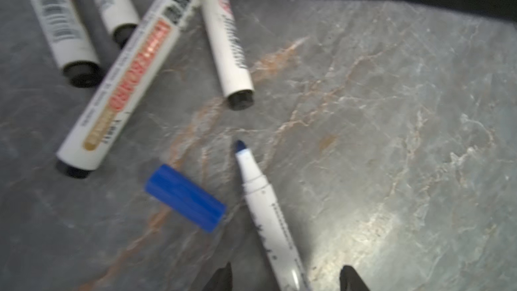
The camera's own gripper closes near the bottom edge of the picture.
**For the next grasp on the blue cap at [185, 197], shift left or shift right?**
Left for the blue cap at [185, 197].

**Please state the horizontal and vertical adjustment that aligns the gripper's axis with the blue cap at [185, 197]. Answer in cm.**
It's 4.1 centimetres left and 2.7 centimetres up in the gripper's frame.

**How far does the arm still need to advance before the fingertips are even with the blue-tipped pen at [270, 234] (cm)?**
1.7 centimetres ahead.

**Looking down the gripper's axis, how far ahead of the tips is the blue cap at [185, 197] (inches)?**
Roughly 0.8 inches.

